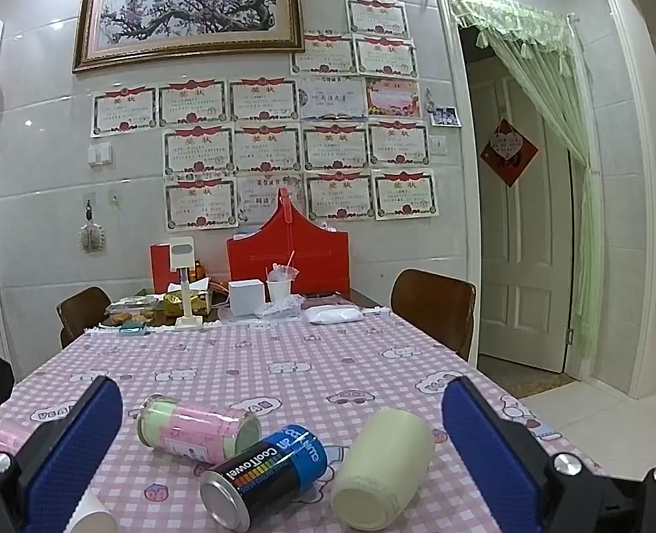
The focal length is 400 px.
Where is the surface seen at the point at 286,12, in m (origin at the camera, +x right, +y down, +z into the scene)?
(-0.143, -1.045, 1.413)

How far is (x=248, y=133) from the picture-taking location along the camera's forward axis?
1460 millimetres

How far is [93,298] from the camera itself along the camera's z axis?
116.6cm

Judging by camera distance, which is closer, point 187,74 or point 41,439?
point 41,439

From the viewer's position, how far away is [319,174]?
5.033 ft

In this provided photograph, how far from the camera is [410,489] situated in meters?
0.299

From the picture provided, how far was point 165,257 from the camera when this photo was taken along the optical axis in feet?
4.237

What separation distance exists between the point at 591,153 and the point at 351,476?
7.260 feet

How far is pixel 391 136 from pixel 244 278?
0.822 m

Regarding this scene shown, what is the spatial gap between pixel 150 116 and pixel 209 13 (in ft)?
1.627

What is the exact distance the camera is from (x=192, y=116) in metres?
1.406

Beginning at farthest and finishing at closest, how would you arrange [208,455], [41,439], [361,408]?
1. [361,408]
2. [208,455]
3. [41,439]

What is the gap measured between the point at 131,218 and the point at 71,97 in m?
0.591

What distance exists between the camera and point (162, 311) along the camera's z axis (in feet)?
3.486

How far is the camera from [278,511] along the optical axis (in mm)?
325

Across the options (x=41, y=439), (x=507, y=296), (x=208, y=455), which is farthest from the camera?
(x=507, y=296)

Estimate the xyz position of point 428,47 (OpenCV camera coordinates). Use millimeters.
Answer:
(471, -968, 1566)

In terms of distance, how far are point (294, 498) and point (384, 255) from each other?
1344mm

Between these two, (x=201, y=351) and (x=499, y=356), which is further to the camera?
(x=499, y=356)

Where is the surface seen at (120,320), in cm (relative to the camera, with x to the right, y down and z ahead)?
(-56.3, 14.8, 98.9)

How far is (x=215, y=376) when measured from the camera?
673mm

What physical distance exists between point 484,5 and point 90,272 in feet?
7.136

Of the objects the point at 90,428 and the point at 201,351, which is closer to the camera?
the point at 90,428
